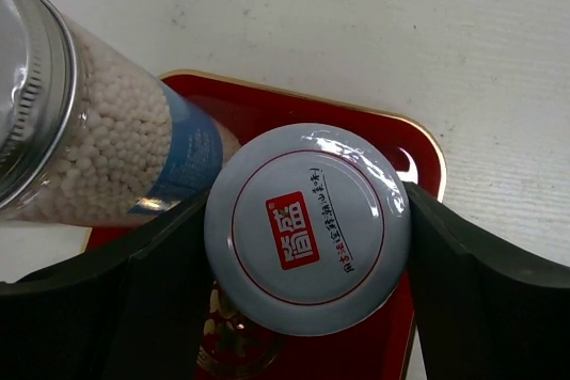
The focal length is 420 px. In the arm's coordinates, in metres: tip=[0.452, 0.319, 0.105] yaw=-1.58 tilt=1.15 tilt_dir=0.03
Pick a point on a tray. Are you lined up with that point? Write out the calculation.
Tray: at (364, 359)
Spot straight below the gripper: (311, 193)
Offset right in the image ≈ 0.015 m
Offset up in the image ≈ -0.071 m
Image right, in the arm's axes = (cos(yaw), sin(yaw)) = (cos(-1.58), sin(-1.58)) = (-0.009, -1.000)
Image up, in the arm's axes = (-sin(yaw), cos(yaw)) = (1.000, -0.009)
Move = offset right · image right + offset up · image up = 0.015 · (-0.009, -1.000) + (-0.071) · (1.000, -0.009) = (-0.071, -0.014) m
New position = tip + move = (0.452, 0.319) + (-0.071, -0.014) = (0.381, 0.305) m
Distance to move = √((-0.071)² + (-0.014)²) = 0.072 m
Lined up (within 0.02 m)? 0.072 ≥ 0.02, so no
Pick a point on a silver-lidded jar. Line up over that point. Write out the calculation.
Silver-lidded jar: at (92, 145)
Spot straight below the gripper: (311, 193)
Offset right in the image ≈ -0.044 m
Offset up in the image ≈ 0.004 m
Image right, in the arm's axes = (cos(yaw), sin(yaw)) = (cos(-1.58), sin(-1.58)) = (-0.009, -1.000)
Image up, in the arm's axes = (-sin(yaw), cos(yaw)) = (1.000, -0.009)
Move = offset right · image right + offset up · image up = -0.044 · (-0.009, -1.000) + 0.004 · (1.000, -0.009) = (0.004, 0.044) m
New position = tip + move = (0.452, 0.319) + (0.004, 0.044) = (0.456, 0.363) m
Distance to move = √(0.004² + 0.044²) = 0.044 m
Lined up before moving (within 0.02 m)? 0.044 ≥ 0.02, so no
